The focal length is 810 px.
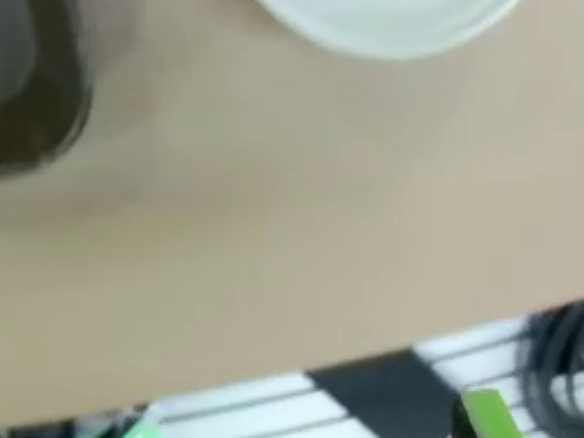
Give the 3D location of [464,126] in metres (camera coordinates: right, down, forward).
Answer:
(0.069, -0.036, 0.317)

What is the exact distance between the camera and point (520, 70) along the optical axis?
31.0 cm

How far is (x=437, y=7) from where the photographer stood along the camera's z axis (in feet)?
0.91

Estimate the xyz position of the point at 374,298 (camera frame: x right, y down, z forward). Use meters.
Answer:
(0.036, 0.034, 0.346)

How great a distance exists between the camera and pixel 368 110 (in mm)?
309

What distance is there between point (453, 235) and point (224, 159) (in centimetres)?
10.3

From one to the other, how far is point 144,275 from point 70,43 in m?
0.11

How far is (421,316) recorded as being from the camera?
35.3cm

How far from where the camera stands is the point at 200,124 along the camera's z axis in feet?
0.99

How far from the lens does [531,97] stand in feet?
1.04

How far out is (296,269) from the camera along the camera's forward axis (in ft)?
1.10

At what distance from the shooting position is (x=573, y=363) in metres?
0.52

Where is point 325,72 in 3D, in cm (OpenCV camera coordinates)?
(1.3, -5.4, 30.0)

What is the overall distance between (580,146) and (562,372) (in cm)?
25.1

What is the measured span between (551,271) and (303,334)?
11.3cm

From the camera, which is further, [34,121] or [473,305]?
[473,305]

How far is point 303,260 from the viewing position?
0.33 metres

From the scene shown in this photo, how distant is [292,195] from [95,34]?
10.0cm

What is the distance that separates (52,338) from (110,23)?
135 mm

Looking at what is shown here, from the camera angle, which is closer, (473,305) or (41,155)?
(41,155)
